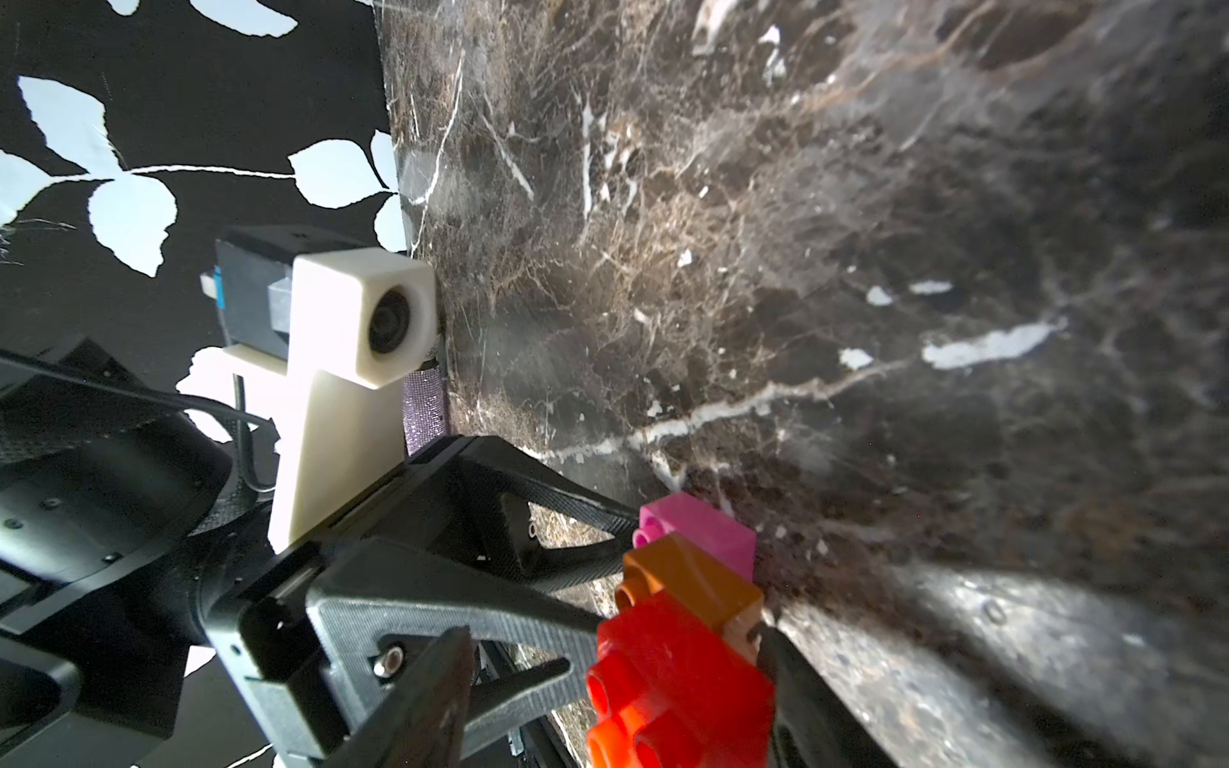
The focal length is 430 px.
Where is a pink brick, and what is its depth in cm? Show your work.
Pixel: (680, 513)
Edges: (640, 513), (754, 548)
Apparent size = sqrt((754 - 640)^2 + (548 - 513)^2) = 119 px
Actual size ≈ 3.5 cm
Depth = focal length * actual size / apparent size = 430 * 3.5 / 119 = 12.6 cm
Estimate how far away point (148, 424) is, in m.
0.144
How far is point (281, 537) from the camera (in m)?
0.129
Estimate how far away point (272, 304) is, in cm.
11.4
